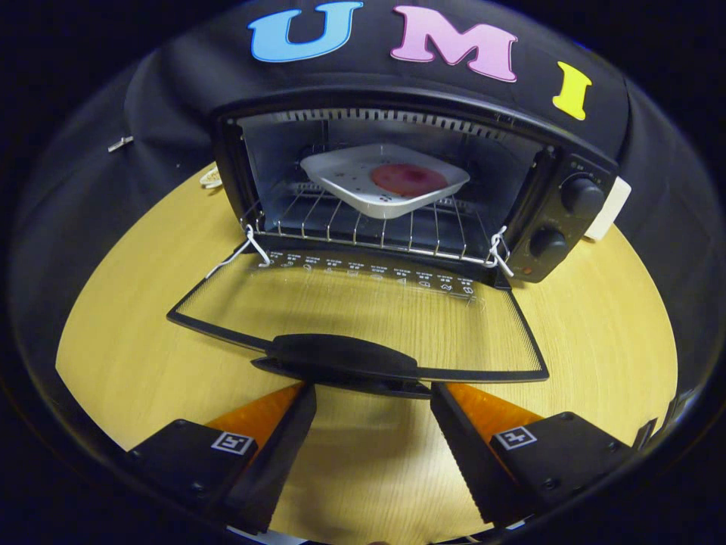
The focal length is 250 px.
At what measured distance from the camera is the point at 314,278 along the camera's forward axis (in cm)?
24.4

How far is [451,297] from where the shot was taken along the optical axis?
0.235 m

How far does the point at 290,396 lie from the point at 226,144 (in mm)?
217

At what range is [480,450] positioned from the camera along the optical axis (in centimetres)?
6.0

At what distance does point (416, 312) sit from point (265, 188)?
203 millimetres

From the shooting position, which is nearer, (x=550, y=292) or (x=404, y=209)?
(x=404, y=209)

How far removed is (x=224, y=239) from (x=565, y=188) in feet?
1.224

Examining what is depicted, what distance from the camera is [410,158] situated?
27.8 centimetres

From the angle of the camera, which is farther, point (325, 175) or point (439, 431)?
point (325, 175)

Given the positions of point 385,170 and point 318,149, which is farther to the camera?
point 318,149

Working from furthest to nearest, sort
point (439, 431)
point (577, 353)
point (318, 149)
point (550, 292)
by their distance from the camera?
point (318, 149) > point (550, 292) > point (577, 353) > point (439, 431)

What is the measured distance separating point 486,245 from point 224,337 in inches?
8.99

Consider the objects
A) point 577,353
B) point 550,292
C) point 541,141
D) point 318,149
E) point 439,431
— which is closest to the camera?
point 541,141

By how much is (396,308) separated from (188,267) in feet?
0.828

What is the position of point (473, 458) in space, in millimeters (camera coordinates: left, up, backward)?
(-42, -83, -62)

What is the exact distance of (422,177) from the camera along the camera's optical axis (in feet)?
0.800

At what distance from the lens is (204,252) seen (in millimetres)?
269

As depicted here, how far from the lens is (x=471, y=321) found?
0.219 m

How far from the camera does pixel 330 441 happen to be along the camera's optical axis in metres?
0.142

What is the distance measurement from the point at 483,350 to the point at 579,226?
16.7 centimetres

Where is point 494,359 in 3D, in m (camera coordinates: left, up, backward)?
(-0.119, -0.090, -0.190)

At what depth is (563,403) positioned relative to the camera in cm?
14.6

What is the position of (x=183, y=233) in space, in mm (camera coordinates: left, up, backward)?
(270, 70, -297)
